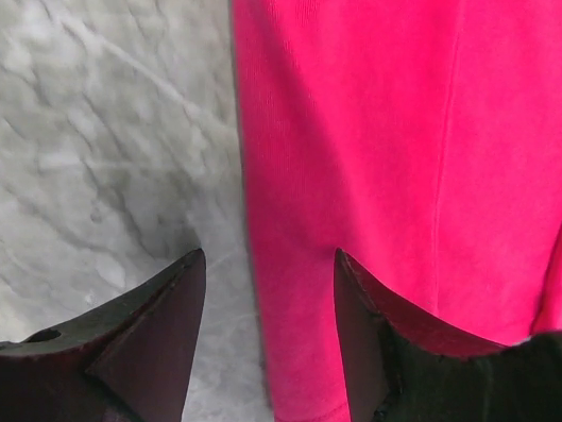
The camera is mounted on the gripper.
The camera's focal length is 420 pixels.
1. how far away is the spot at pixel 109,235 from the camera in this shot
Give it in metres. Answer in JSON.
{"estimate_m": 0.136}
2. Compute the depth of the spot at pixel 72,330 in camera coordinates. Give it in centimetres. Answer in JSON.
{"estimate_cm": 8.0}
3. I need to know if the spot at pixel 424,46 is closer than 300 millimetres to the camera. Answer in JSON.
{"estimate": true}
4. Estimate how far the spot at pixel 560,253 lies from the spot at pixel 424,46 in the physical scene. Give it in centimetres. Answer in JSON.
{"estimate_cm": 16.0}
